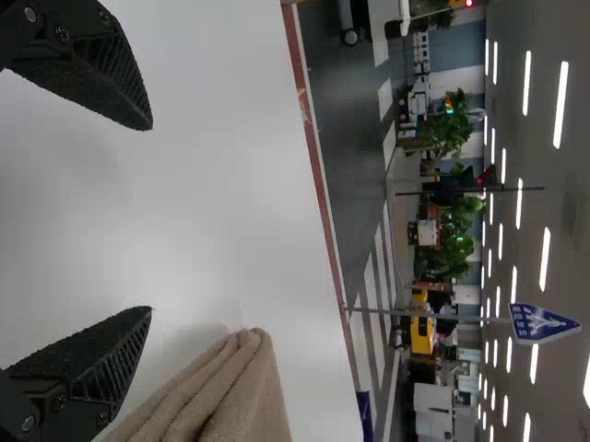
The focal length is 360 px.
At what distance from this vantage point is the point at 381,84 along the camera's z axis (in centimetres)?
655.2

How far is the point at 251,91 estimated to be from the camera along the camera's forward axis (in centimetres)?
42.4

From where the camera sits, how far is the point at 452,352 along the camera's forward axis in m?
9.347

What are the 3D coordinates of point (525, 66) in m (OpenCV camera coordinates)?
(4.619, -3.027, 7.177)

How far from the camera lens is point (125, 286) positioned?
0.836 ft

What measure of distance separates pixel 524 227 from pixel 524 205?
1.560 feet

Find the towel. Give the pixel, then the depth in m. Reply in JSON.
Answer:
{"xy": [231, 391], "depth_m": 0.285}

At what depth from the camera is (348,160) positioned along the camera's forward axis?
4.258 m

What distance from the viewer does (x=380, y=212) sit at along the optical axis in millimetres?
6108

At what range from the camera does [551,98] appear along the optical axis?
5723 millimetres

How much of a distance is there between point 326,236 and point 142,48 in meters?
3.168

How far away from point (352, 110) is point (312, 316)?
4.212m

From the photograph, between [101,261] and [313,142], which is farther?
[313,142]

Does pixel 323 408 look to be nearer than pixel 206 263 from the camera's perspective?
No

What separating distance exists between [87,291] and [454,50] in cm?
1474.2

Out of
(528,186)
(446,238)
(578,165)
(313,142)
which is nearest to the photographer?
(313,142)

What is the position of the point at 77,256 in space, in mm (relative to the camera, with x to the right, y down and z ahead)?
(-133, 24, 221)

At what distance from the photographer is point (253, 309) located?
42.1 centimetres
